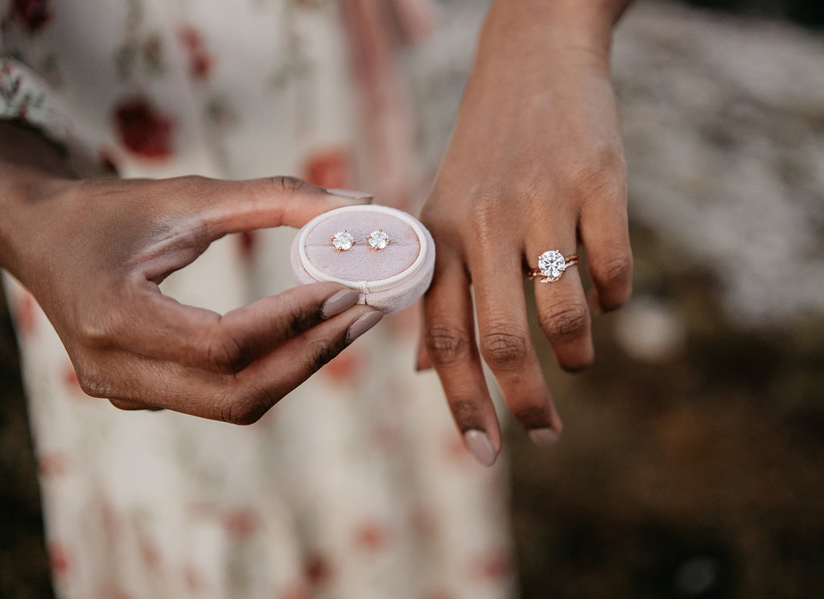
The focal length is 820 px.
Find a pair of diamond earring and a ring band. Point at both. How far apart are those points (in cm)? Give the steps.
Pair of diamond earring: pixel (349, 241), depth ≈ 29.9 cm
Ring band: pixel (552, 266), depth ≈ 30.1 cm
Offset in the image plane ≈ 7.5 cm
Depth offset = 30.1 - 29.9 = 0.2 cm
Total distance = √(offset in the image plane² + depth offset²) = √(7.5² + 0.2²) = 7.5 cm
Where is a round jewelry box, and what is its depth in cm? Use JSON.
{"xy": [364, 259], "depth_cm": 29.6}
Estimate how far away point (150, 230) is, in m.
0.278
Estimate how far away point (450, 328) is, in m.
0.316
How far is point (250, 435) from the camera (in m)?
0.419
